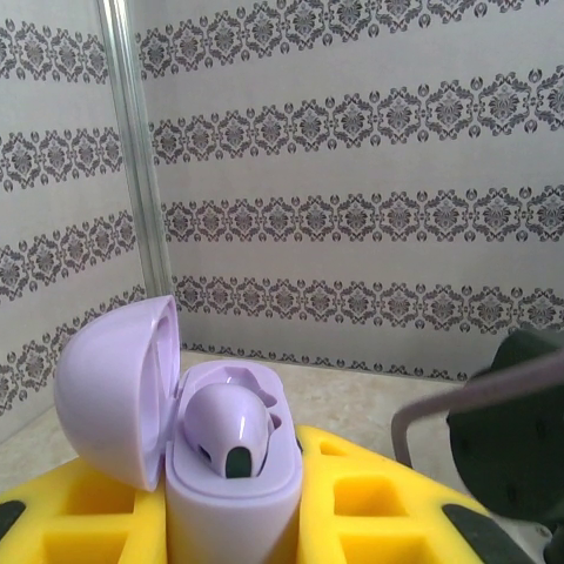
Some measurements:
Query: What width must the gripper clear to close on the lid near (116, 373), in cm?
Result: Just about 2.2 centimetres.
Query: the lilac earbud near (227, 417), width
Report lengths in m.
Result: Approximately 0.015 metres.
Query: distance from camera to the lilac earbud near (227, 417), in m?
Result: 0.076 metres.
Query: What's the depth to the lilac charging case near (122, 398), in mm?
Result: About 72 millimetres from the camera.
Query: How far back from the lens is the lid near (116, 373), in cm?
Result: 7.4 centimetres, roughly.
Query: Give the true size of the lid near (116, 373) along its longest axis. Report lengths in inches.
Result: Roughly 1.2 inches at its longest.
